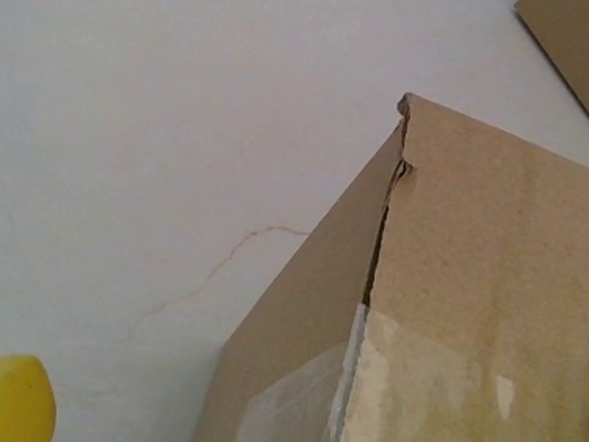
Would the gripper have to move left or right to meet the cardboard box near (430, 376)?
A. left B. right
B

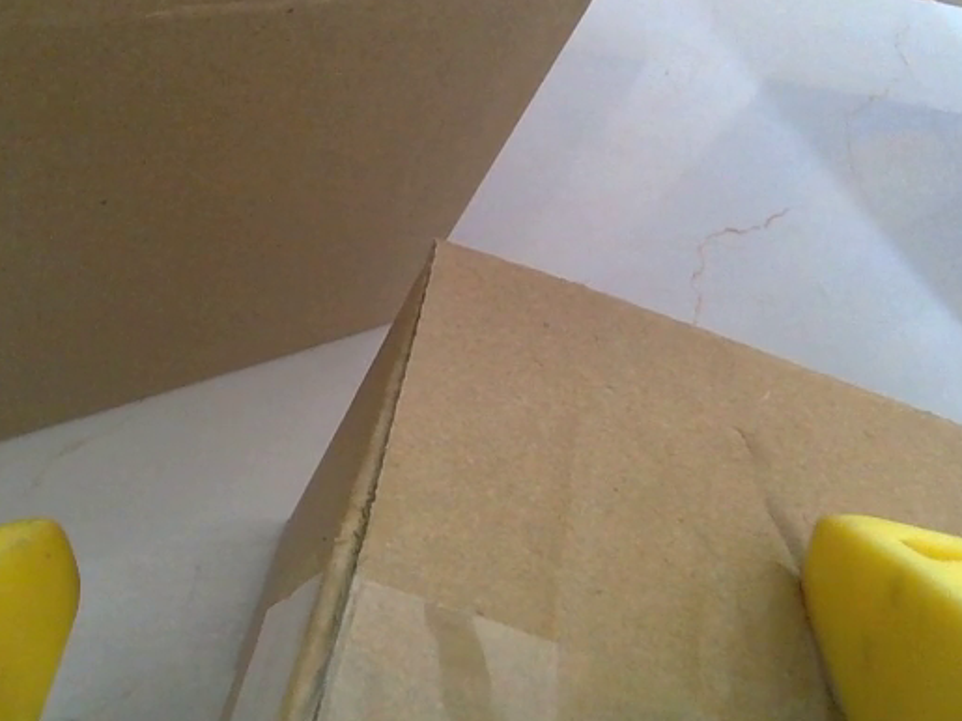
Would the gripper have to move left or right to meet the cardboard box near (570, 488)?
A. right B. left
A

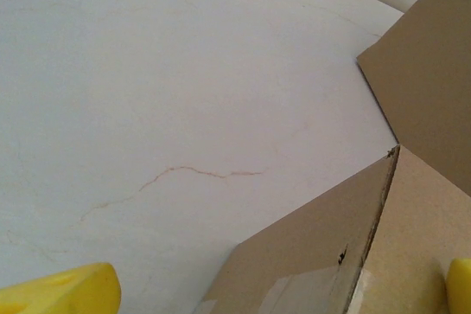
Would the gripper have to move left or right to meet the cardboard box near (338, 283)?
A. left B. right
B

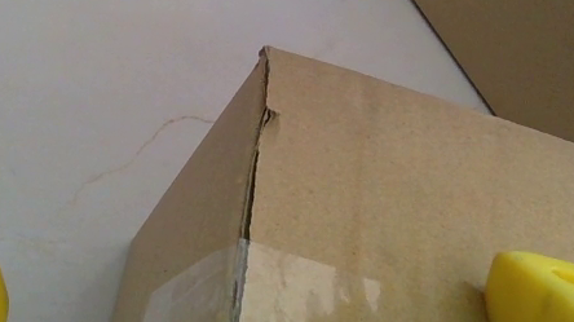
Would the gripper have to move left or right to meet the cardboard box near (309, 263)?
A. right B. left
A

